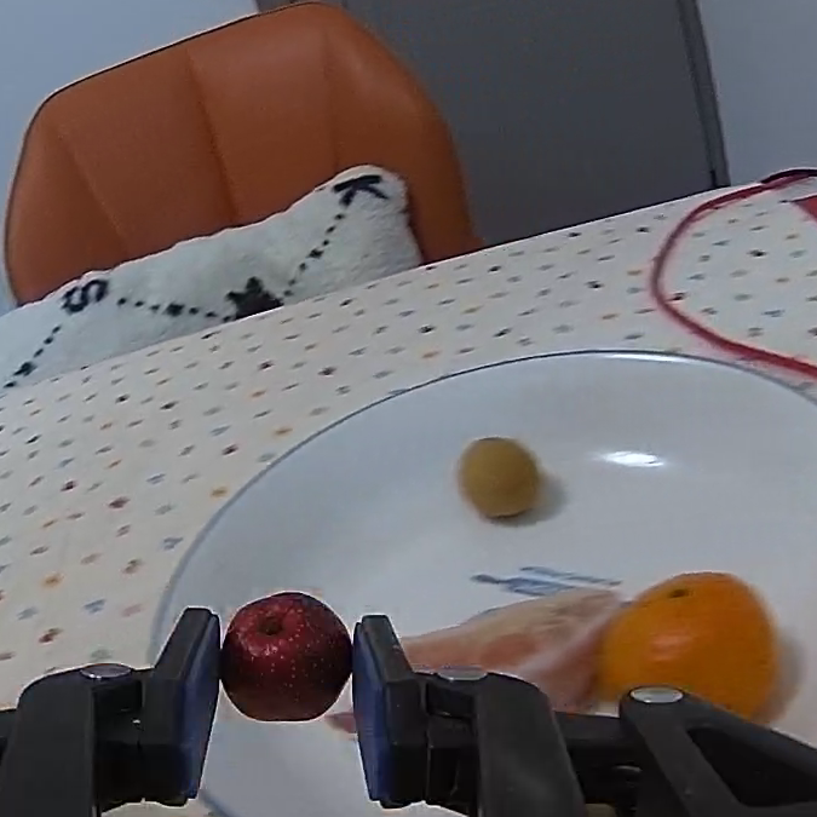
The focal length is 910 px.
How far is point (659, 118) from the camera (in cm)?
176.3
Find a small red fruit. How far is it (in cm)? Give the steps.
Position in the image: (289, 652)
Edge pixels: (286, 592), (286, 719)
Size in the image = 719 - 592 = 127 px
Physical size ≈ 1.9 cm
Distance = focal length * physical size / size in the image = 910 * 1.9 / 127 = 13.6 cm
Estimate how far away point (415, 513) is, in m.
0.306
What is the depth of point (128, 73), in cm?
95.5
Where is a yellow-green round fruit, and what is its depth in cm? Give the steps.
Position in the image: (498, 472)
Edge pixels: (458, 478), (540, 478)
Size in the image = 540 - 458 = 82 px
Physical size ≈ 2.7 cm
Distance = focal length * physical size / size in the image = 910 * 2.7 / 82 = 30.0 cm
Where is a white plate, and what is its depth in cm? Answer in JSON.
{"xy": [673, 461], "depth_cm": 27.4}
